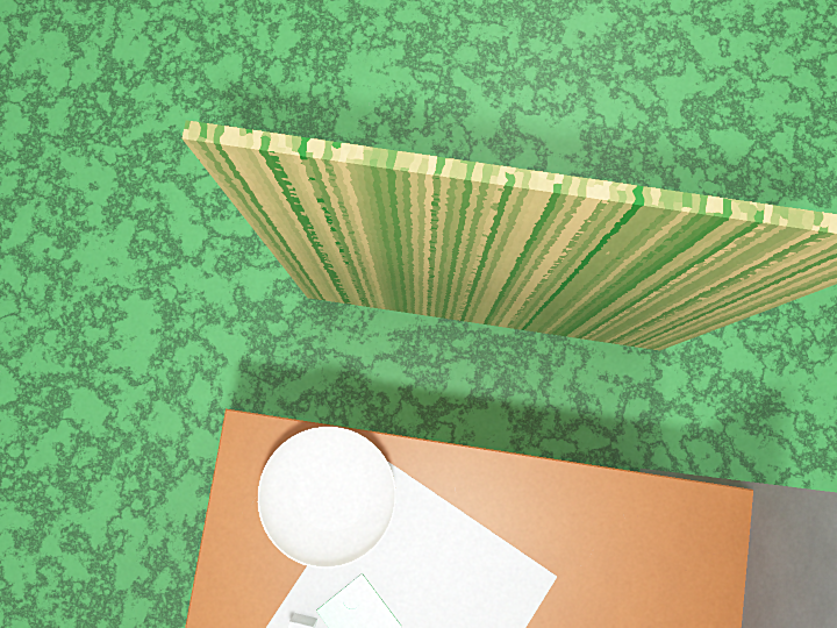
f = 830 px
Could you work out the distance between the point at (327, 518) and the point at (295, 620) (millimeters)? 135
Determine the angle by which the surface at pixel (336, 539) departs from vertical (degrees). 51
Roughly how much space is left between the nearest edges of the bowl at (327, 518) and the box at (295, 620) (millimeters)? 77
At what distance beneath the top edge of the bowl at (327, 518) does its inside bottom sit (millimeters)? 71
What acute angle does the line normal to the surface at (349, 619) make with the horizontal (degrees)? 90
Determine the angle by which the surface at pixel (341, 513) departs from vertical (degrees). 90
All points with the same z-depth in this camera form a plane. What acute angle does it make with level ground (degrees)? 9
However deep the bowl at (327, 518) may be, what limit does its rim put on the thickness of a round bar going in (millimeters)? 174
